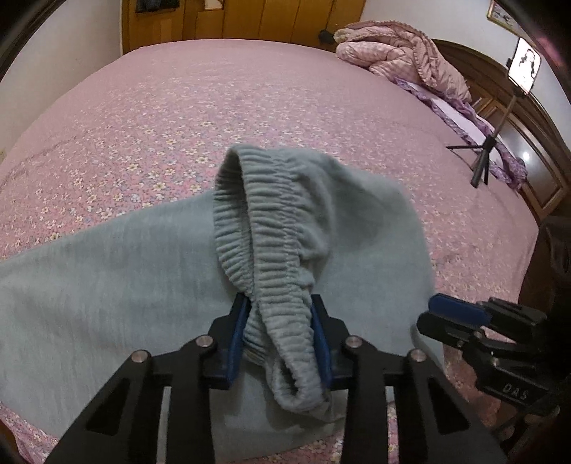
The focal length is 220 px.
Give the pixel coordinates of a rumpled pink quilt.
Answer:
[399, 53]

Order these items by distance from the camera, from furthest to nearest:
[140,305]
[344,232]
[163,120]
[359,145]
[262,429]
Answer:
1. [359,145]
2. [163,120]
3. [344,232]
4. [140,305]
5. [262,429]

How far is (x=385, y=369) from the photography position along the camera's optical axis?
62 mm

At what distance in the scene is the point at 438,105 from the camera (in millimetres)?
632

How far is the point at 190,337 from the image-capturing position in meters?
0.106

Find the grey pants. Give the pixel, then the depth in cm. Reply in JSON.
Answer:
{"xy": [106, 278], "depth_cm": 11.1}

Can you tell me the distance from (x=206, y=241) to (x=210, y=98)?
10.55 inches

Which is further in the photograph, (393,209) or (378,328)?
(393,209)

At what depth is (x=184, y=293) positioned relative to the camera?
0.382 feet

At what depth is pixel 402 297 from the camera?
0.133 metres

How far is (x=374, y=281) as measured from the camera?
0.438ft

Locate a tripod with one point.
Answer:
(489,144)

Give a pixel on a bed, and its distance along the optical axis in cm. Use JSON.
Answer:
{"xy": [213, 106], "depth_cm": 25.4}

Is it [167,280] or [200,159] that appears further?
[200,159]

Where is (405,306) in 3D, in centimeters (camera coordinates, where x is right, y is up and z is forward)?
(9.1, -4.5, 13.1)

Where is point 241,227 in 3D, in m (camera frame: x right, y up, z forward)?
(-0.018, 0.008, 0.116)

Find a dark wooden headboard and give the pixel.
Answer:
[527,142]

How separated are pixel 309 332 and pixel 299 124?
0.259 m

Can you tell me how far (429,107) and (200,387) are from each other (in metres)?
1.171

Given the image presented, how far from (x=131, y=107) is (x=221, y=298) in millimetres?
336

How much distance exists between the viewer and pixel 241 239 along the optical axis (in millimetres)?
114

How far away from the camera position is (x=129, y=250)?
12.0 cm
